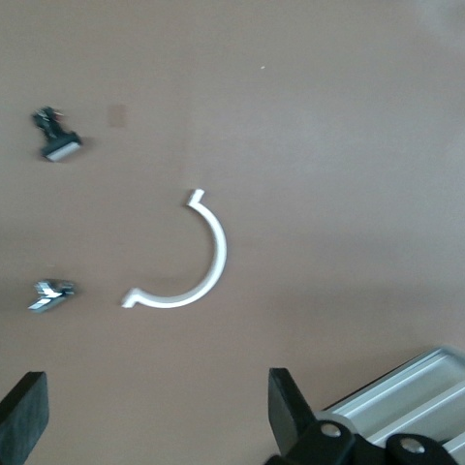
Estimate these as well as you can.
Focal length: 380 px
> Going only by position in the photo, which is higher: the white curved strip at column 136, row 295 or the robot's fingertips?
the white curved strip at column 136, row 295
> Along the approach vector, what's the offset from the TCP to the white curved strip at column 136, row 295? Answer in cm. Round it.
37 cm
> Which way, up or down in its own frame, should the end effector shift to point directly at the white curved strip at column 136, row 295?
down
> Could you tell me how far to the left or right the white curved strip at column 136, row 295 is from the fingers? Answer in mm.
57 mm to the left
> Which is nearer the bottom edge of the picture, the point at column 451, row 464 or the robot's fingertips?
the point at column 451, row 464
